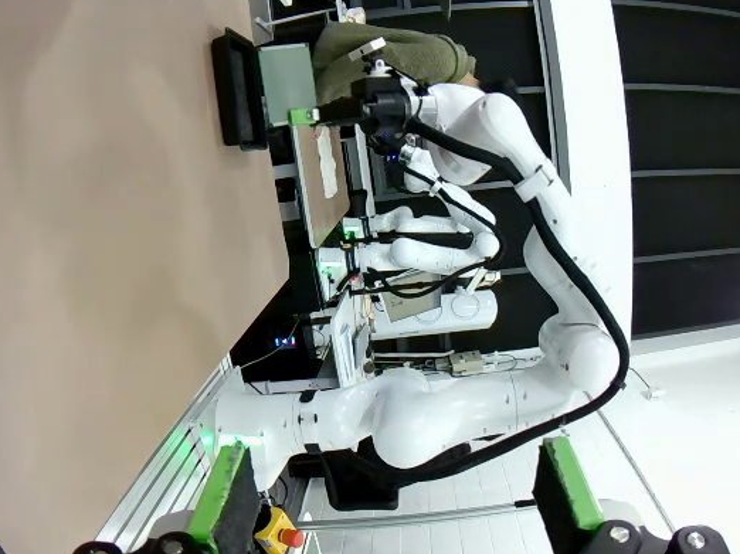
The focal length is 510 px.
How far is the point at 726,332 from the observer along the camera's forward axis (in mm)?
4815

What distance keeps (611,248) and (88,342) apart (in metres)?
4.95

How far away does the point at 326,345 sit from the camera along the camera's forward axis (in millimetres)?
2586

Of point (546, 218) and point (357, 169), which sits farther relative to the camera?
point (357, 169)

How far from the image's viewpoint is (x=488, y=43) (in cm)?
436.0

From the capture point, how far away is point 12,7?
0.877 ft

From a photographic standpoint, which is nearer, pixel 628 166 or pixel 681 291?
pixel 628 166

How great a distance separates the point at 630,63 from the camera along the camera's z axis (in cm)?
427.6

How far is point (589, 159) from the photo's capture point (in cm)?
437.1

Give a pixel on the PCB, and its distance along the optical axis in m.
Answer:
(288,87), 0.731 m

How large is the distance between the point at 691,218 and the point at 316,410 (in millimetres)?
5163

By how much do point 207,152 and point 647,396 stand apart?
4601 mm

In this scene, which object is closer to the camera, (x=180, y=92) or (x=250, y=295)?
(x=180, y=92)

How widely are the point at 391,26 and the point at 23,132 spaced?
466.9cm

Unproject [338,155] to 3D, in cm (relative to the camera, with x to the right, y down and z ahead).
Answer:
(-17.5, -65.8, 272.3)

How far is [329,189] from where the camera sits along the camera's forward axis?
2351mm

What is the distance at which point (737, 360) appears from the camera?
4.32m

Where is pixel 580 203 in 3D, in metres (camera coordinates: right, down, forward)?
(1.947, -0.706, 4.480)
